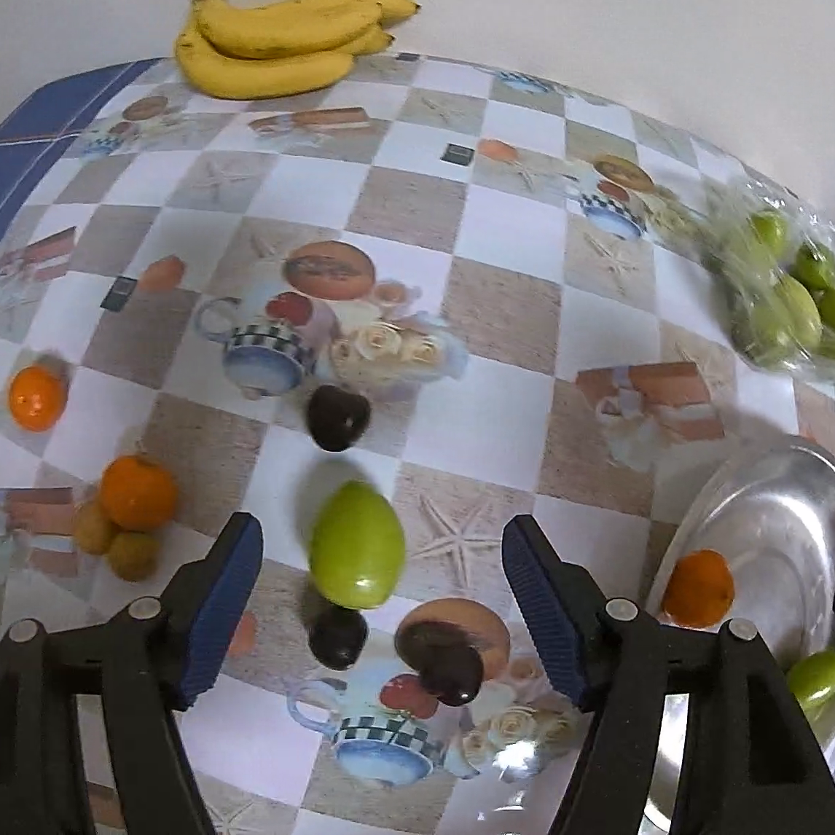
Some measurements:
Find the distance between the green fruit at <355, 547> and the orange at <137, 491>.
0.098 m.
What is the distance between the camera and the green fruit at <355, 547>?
0.162 m.
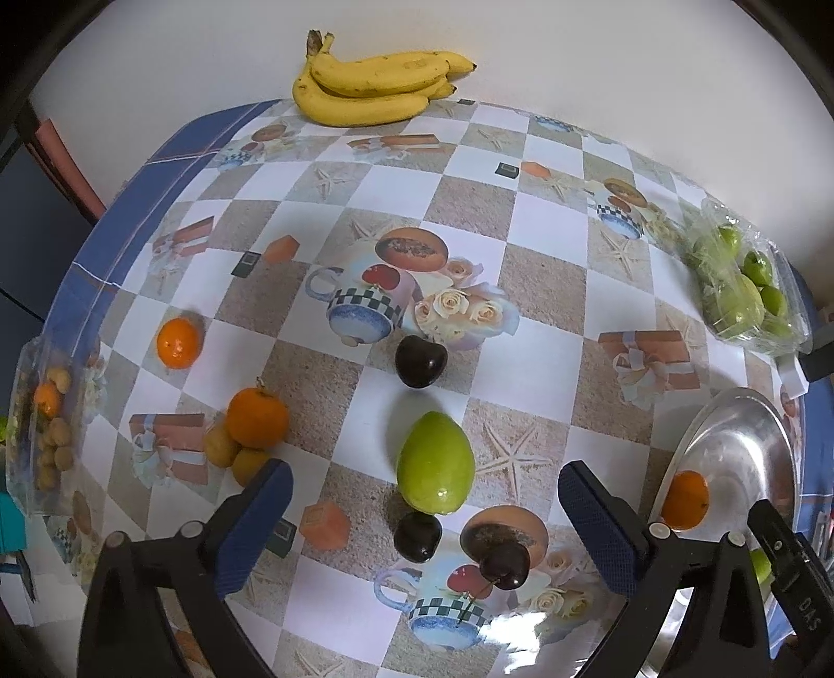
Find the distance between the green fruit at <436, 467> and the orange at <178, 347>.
0.188 m.
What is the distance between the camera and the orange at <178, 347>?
0.175 m.
